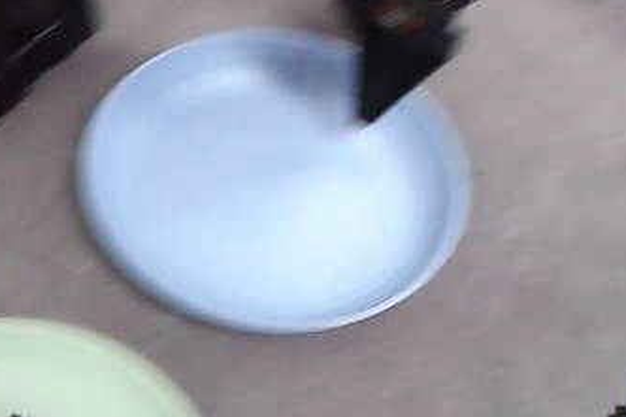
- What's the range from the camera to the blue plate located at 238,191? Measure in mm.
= 469
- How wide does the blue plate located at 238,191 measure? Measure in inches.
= 8.1
